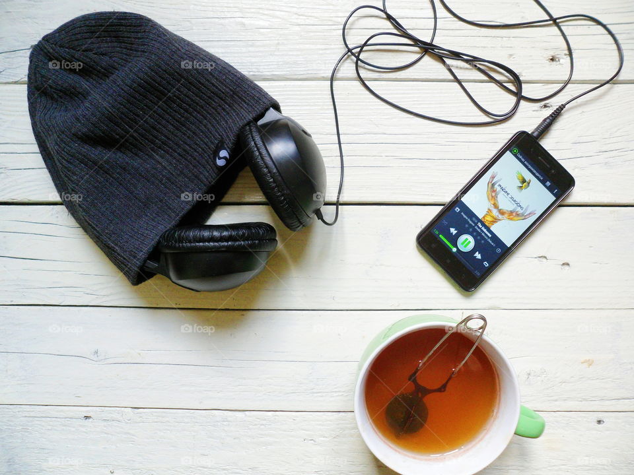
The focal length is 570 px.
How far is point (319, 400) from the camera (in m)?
0.517
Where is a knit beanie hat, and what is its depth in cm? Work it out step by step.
Pixel: (135, 126)
Edges: (101, 14), (144, 279)
Size in the image = √((144 - 101)² + (279 - 14)²) = 268 px
Physical size ≈ 23.5 cm
Distance from the camera = focal length × physical size / size in the image = 570 × 23.5 / 268 = 50.0 cm
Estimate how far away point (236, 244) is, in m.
0.439
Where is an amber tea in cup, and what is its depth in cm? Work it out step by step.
Pixel: (440, 406)
Edges: (366, 385), (498, 397)
Size in the image = √((498 - 366)² + (397 - 385)²) = 133 px
Physical size ≈ 10.2 cm
Distance from the camera = focal length × physical size / size in the image = 570 × 10.2 / 133 = 43.7 cm
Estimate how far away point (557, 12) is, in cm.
53.7
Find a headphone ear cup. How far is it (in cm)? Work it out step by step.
Pixel: (214, 254)
Edges: (145, 264), (276, 246)
Size in the image = √((276 - 145)² + (264 - 246)²) = 132 px
Physical size ≈ 10.4 cm
Distance from the camera = focal length × physical size / size in the image = 570 × 10.4 / 132 = 44.9 cm
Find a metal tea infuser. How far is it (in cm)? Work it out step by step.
Pixel: (413, 402)
Edges: (393, 429), (480, 315)
Size in the image = √((480 - 393)² + (429 - 315)²) = 143 px
Physical size ≈ 11.1 cm
Distance from the camera = focal length × physical size / size in the image = 570 × 11.1 / 143 = 44.2 cm
